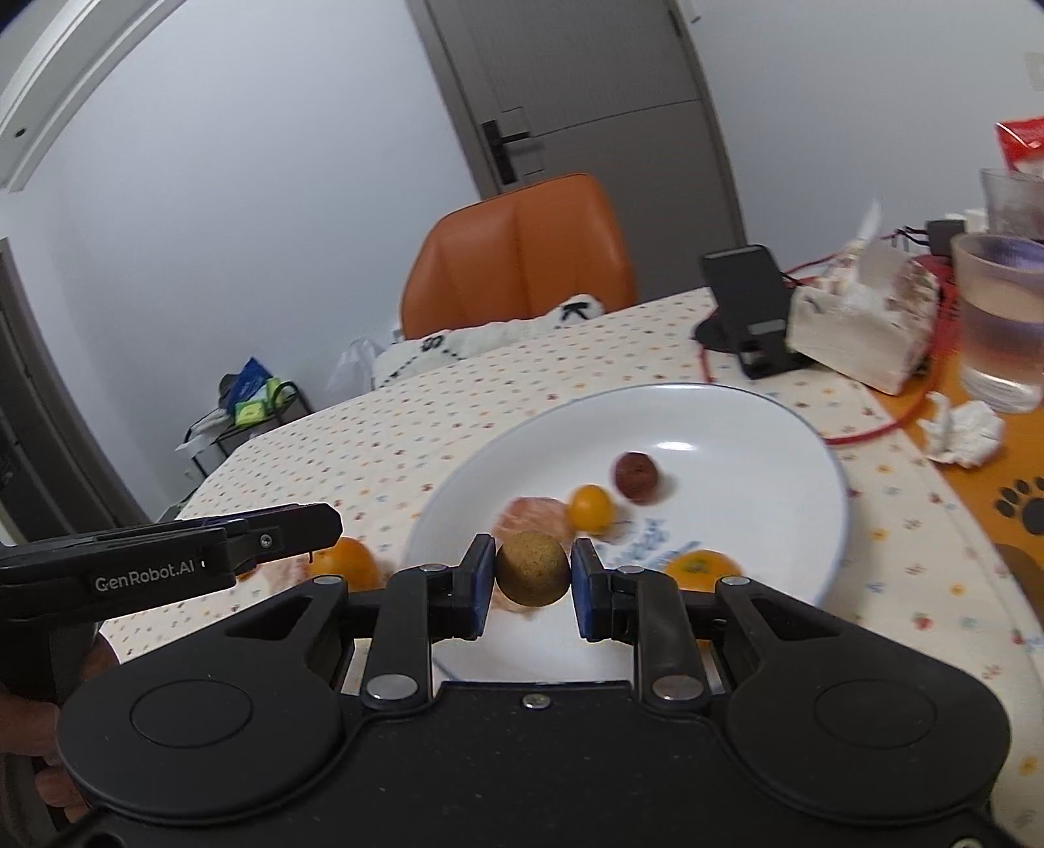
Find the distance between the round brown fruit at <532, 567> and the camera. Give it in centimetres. From the viewpoint of this photo, the round brown fruit at <532, 567> is 12 cm away.
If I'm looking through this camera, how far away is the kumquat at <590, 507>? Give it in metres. The camera is separated from the kumquat at <590, 507> by 0.24 m.
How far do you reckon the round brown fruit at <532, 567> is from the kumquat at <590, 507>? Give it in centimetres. Measured point to point, the round brown fruit at <532, 567> and the kumquat at <590, 507> are 12 cm apart.
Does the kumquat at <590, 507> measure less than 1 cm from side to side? no
